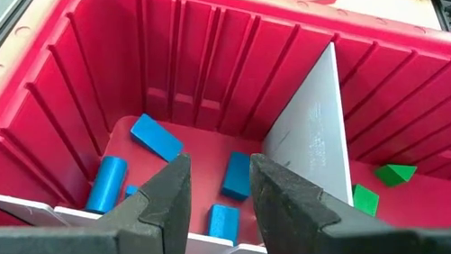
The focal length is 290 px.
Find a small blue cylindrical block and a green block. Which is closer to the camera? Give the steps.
Small blue cylindrical block: at (111, 176), depth ~ 31.2 cm
Green block: at (394, 175), depth ~ 35.5 cm
Compare the depths: 31.2 < 35.5
Answer: small blue cylindrical block
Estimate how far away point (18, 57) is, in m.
0.176
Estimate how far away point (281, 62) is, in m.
0.261
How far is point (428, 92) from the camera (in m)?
0.260
